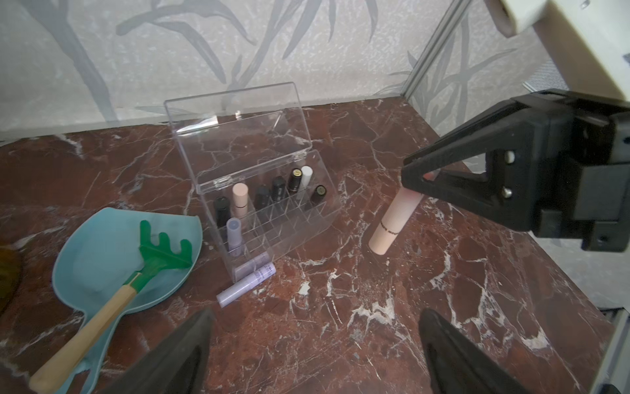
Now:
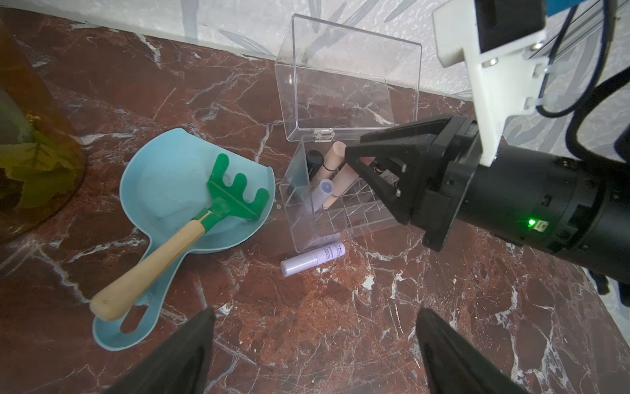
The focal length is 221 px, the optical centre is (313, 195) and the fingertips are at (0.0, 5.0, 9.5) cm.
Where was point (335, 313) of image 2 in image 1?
[275, 325]
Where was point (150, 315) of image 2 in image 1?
[90, 378]
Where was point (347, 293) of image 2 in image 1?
[284, 304]
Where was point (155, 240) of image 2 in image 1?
[90, 313]
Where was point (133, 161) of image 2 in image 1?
[63, 249]
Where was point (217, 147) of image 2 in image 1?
[144, 214]
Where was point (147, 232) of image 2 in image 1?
[82, 309]
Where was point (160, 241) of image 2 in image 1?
[93, 313]
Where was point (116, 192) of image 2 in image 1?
[51, 281]
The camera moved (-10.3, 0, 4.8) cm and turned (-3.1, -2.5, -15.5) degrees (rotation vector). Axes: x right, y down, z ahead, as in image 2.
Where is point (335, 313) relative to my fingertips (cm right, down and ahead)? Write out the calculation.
In image 1: (275, 325)
Lens distortion: small
Corrected for the turn = (275, 325) rotated by (3.1, 2.5, 15.5) degrees = (255, 296)
Disparity in x = 255 − 335 = -80 px
Pixels from centre = 255 − 313 = -58 px
Depth = (focal length × move right − pixels from centre × move ahead) / disparity = (221 × (-10.3) − (-58) × 4.8) / (-80) = (-2276.3 − (-278.4)) / (-80) = -1997.9 / (-80) = 25.0 cm
Right of the camera ≈ 2.5 cm
Down from the camera ≈ 12.5 cm
Offset = (right, down, depth) − fingertips = (2.5, 12.5, 25.0) − (0.0, 5.0, 9.5) = (2.5, 7.5, 15.5) cm
If I closed now, would that point be between the fingertips? no
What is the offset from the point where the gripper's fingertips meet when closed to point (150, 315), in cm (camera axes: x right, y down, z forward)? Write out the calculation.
In image 1: (90, 378)
Lens distortion: small
Corrected for the turn = (90, 378) rotated by (3.1, 2.5, 15.5) degrees = (80, 293)
Disparity in x = 80 − 150 = -70 px
Pixels from centre = 80 − 313 = -233 px
Depth = (focal length × move right − pixels from centre × move ahead) / disparity = (221 × (-10.3) − (-233) × 4.8) / (-70) = (-2276.3 − (-1118.4)) / (-70) = -1157.9 / (-70) = 16.5 cm
Right of the camera ≈ -12.2 cm
Down from the camera ≈ 8.3 cm
Offset = (right, down, depth) − fingertips = (-12.2, 8.3, 16.5) − (0.0, 5.0, 9.5) = (-12.2, 3.3, 7.0) cm
If I closed now, would that point be between the fingertips? no
